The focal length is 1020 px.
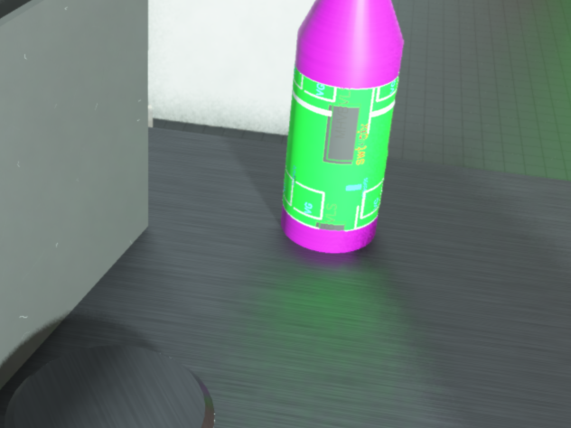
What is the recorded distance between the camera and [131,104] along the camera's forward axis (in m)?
0.526

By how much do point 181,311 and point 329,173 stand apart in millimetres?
109

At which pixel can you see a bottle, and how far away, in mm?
(342,104), 529 mm

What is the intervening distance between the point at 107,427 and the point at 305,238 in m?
0.207

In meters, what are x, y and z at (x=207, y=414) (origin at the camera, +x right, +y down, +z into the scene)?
(-0.032, 0.082, 0.416)

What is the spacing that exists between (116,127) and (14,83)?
105 millimetres

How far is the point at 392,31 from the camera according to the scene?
0.523 m

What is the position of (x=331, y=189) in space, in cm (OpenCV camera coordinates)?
(2.5, -1.4, 55.7)

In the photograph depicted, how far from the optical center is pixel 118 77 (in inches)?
19.83

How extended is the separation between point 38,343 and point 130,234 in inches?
3.82

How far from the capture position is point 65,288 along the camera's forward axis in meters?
0.505

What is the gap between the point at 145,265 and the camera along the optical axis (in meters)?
0.556

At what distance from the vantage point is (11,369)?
472mm

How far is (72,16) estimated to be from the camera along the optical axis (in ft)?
1.461

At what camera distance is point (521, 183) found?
0.662 m

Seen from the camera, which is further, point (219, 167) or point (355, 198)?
point (219, 167)

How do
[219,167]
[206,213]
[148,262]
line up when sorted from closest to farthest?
1. [148,262]
2. [206,213]
3. [219,167]
